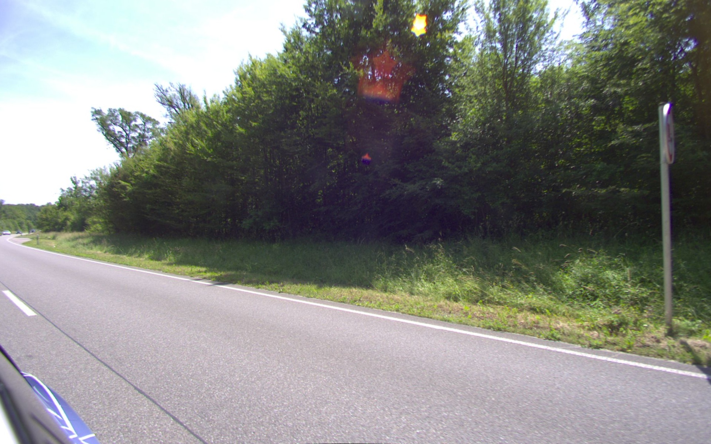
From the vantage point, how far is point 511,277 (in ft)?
29.4

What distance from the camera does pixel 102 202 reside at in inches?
1594

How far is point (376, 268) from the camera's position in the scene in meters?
11.2

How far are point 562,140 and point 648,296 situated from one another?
5600 millimetres

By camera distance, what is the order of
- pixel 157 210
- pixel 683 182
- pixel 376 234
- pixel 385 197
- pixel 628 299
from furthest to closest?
pixel 157 210, pixel 376 234, pixel 385 197, pixel 683 182, pixel 628 299

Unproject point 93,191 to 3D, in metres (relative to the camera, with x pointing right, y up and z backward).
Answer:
(-28.62, 3.18, -41.24)

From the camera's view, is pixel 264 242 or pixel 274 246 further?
pixel 264 242

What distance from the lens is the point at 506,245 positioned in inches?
428

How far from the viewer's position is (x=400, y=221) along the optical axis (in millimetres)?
14522

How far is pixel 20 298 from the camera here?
810 cm

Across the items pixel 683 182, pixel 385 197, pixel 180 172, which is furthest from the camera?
pixel 180 172

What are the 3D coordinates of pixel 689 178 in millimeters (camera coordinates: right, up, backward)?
(8952, 1078, -9743)

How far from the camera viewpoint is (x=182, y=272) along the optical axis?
12974mm

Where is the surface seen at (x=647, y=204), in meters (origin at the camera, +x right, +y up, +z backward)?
(7.59, 0.40, -9.43)

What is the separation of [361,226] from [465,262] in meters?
8.57

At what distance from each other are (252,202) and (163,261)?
7.76 metres

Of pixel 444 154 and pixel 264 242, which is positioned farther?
pixel 264 242

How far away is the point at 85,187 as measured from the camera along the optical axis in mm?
42752

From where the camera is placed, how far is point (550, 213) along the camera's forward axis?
11908 millimetres

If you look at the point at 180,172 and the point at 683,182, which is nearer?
the point at 683,182

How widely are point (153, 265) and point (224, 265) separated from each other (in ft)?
10.7

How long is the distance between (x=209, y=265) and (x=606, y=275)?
45.1 feet

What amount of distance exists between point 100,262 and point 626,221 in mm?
21521
